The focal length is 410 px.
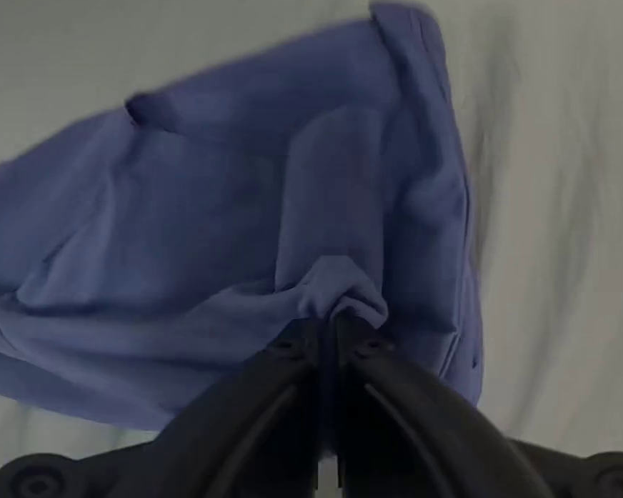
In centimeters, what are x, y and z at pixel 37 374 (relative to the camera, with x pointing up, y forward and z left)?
(-7.9, 19.2, 15.1)

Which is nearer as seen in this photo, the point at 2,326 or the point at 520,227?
the point at 520,227

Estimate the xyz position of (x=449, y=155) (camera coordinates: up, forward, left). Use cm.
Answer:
(3.6, 15.1, -5.5)

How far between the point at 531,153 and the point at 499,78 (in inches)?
1.76

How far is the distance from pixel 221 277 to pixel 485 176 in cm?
12.7

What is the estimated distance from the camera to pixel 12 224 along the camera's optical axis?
0.660 feet

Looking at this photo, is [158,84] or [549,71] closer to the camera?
[549,71]

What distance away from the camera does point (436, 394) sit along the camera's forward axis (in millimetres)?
78

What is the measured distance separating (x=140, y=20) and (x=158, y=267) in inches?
7.96

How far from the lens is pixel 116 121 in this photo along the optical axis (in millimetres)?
194

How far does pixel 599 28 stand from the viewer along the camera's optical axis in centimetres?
16.7

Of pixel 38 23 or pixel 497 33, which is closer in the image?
pixel 497 33

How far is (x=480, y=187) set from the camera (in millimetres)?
169

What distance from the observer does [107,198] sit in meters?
0.196

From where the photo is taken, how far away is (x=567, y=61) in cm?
17.0

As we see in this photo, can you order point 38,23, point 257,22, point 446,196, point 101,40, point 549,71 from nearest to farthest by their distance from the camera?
point 446,196, point 549,71, point 257,22, point 101,40, point 38,23

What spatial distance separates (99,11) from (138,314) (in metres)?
0.273

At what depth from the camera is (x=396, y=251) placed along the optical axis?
154 millimetres

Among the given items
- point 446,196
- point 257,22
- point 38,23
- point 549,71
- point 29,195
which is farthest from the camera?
point 38,23

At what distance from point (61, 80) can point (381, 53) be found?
0.258m

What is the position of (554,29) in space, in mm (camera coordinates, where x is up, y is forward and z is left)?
(115, 175, -138)

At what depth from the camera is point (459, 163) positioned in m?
0.151

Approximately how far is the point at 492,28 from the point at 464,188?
0.110 meters
